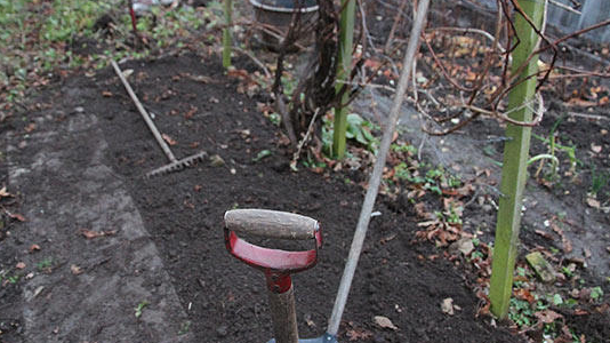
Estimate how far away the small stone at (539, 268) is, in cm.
249.4
